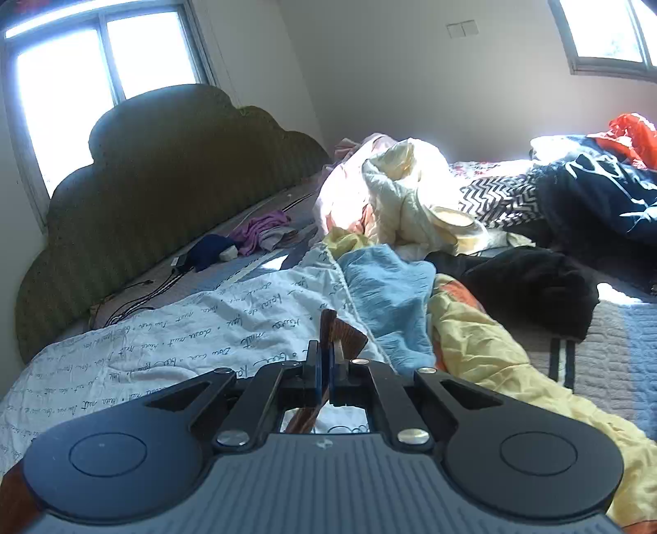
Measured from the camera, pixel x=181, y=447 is 50 millimeters away.
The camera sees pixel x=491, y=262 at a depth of 406 millimeters.
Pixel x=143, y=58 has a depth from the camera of 1106 millimeters.
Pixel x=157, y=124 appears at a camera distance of 1180 millimeters.
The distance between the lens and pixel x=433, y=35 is 1285 millimeters.
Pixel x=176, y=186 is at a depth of 1306 millimeters.
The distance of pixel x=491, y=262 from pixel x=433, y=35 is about 1666 millimeters.
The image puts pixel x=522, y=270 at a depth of 364 millimeters.
